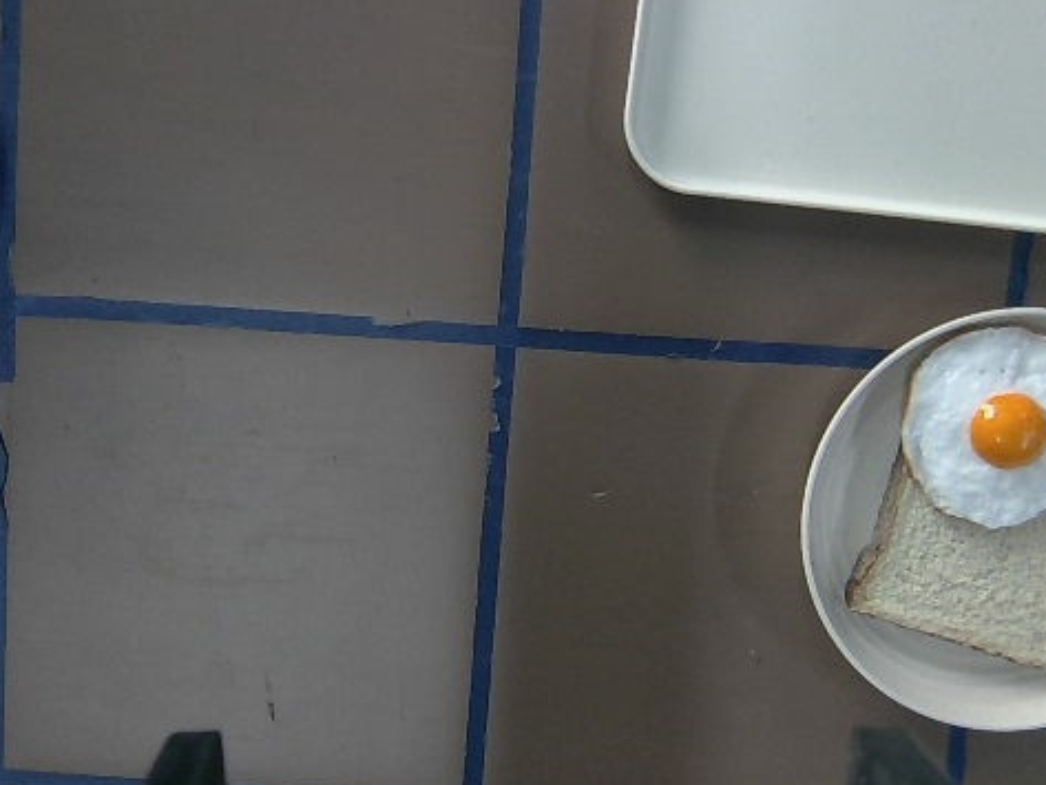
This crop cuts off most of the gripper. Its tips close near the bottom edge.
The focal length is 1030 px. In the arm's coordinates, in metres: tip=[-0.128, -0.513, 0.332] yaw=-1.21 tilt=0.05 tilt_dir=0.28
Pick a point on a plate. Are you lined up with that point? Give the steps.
Plate: at (956, 684)
Where the gripper would land: (477, 466)
Gap right in the image ≈ 0.226 m
Gap up in the image ≈ -0.109 m
Image right, in the arm's axes = (cos(yaw), sin(yaw)) = (cos(-1.21), sin(-1.21)) = (0.353, -0.936)
Image up, in the arm's axes = (-sin(yaw), cos(yaw)) = (0.936, 0.353)
Move = gap right * image right + gap up * image up = 0.226 * (0.353, -0.936) + (-0.109) * (0.936, 0.353) = (-0.022, -0.250) m
New position = tip + move = (-0.128, -0.513) + (-0.022, -0.250) = (-0.150, -0.763) m
Distance to move = sqrt((-0.022)^2 + (-0.250)^2) = 0.251 m
Lined up (within 0.02 m)? 0.251 >= 0.02, so no
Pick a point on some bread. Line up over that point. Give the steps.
Bread: at (1005, 593)
Where the gripper would land: (477, 466)
Gap right in the image ≈ 0.246 m
Gap up in the image ≈ -0.064 m
Image right, in the arm's axes = (cos(yaw), sin(yaw)) = (cos(-1.21), sin(-1.21)) = (0.353, -0.936)
Image up, in the arm's axes = (-sin(yaw), cos(yaw)) = (0.936, 0.353)
Move = gap right * image right + gap up * image up = 0.246 * (0.353, -0.936) + (-0.064) * (0.936, 0.353) = (0.027, -0.253) m
New position = tip + move = (-0.128, -0.513) + (0.027, -0.253) = (-0.101, -0.766) m
Distance to move = sqrt(0.027^2 + (-0.253)^2) = 0.254 m
Lined up before the move (within 0.02 m)? 0.254 >= 0.02, so no
